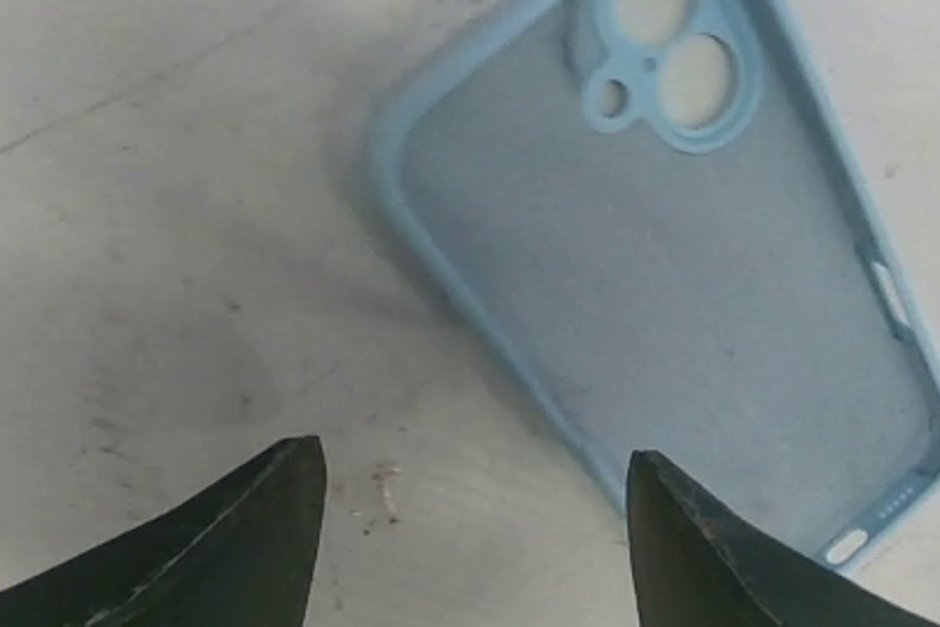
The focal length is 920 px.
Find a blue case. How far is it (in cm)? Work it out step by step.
Position in the image: (684, 283)
Endpoints: (535, 396), (846, 150)
Size in pixels = sqrt((846 - 535)^2 + (396 - 150)^2) = 397 px
Real size ≈ 7.9 cm
Distance = focal length * real size / size in pixels = 920 * 7.9 / 397 = 18.3 cm
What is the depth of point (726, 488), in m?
0.206
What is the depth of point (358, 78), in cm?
14.4
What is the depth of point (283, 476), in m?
0.129
